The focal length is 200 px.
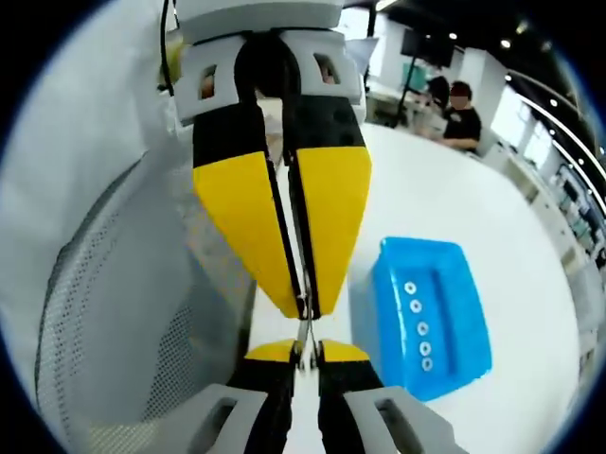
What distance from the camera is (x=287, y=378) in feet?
0.210

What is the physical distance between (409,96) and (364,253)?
2181 mm

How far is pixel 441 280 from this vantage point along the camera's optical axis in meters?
0.222

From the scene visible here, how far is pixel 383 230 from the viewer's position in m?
0.282

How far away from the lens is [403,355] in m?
0.131

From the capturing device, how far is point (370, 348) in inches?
7.04

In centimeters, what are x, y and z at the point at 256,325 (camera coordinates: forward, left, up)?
(18.6, 5.0, -8.6)

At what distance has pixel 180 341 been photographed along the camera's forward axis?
16.4cm

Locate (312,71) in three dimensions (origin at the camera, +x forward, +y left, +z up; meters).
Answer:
(0.053, -0.003, 0.061)

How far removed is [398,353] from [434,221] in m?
0.262

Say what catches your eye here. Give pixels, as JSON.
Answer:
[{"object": "tweezers", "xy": [300, 333]}]

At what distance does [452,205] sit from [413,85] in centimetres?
153.4

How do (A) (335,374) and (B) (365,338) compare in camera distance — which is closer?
(A) (335,374)

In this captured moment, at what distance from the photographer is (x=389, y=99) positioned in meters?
1.414

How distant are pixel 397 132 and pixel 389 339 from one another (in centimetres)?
68.8

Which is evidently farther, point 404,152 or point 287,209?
point 404,152

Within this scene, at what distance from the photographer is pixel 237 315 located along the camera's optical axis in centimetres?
20.6

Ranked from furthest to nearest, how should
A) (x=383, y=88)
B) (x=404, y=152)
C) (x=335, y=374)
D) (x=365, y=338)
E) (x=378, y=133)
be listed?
(x=383, y=88) > (x=378, y=133) > (x=404, y=152) > (x=365, y=338) > (x=335, y=374)
